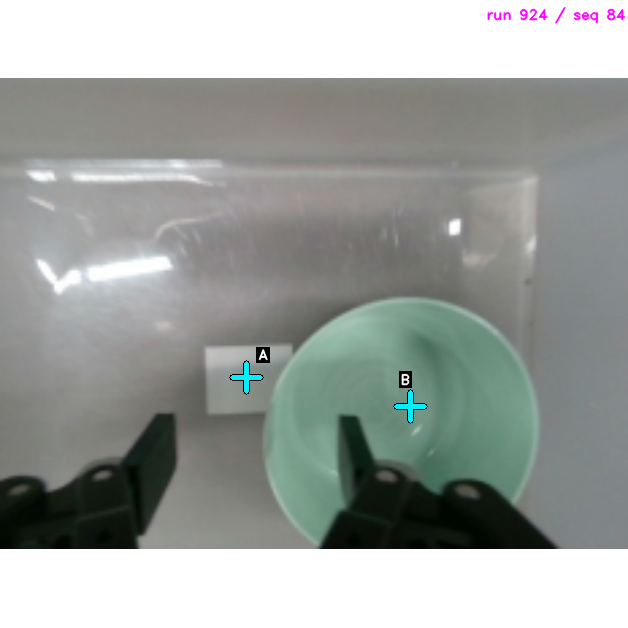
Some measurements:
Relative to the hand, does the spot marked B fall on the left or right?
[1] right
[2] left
[1]

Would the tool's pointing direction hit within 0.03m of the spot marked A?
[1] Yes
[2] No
[1]

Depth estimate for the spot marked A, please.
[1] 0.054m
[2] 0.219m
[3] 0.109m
[2]

